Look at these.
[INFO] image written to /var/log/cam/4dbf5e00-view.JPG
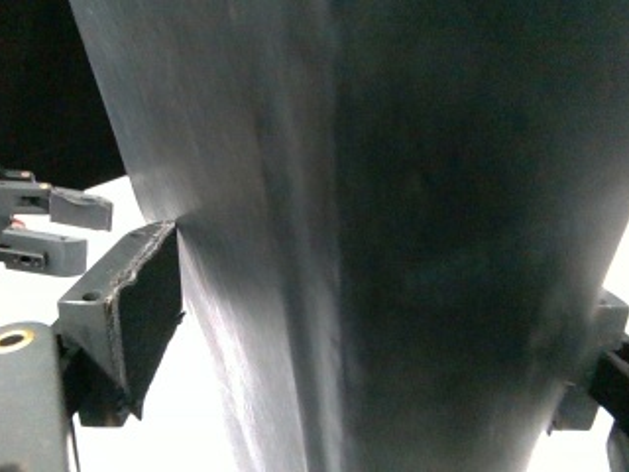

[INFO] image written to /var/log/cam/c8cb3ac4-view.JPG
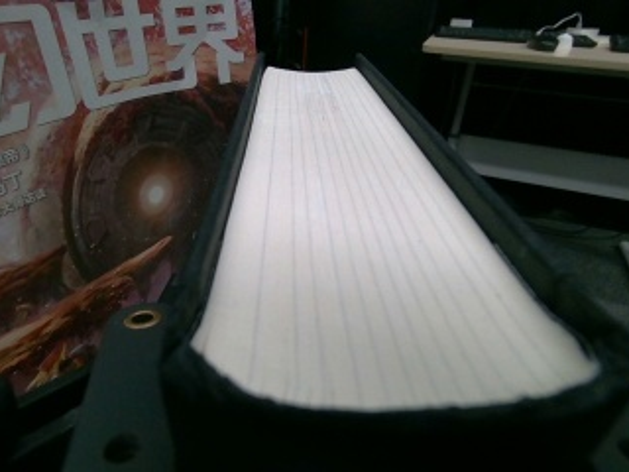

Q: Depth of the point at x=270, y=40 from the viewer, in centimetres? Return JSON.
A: {"estimate_cm": 178.0}
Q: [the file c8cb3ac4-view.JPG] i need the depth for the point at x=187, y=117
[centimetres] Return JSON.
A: {"estimate_cm": 21.0}
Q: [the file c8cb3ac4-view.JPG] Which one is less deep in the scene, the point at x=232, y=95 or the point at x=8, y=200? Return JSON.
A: {"estimate": "point at x=8, y=200"}
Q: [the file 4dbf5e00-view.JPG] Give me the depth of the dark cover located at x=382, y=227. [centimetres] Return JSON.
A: {"estimate_cm": 4.2}
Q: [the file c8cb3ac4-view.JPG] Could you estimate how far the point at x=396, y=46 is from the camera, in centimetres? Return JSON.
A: {"estimate_cm": 147.6}
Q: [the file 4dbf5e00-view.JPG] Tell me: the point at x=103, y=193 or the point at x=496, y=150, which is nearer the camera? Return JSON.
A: {"estimate": "point at x=496, y=150"}
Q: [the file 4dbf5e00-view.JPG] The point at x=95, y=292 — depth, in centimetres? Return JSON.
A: {"estimate_cm": 6.8}
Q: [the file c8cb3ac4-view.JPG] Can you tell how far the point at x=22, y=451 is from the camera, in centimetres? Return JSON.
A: {"estimate_cm": 5.7}
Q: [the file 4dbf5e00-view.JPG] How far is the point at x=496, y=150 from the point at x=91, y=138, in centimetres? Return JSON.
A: {"estimate_cm": 131.3}
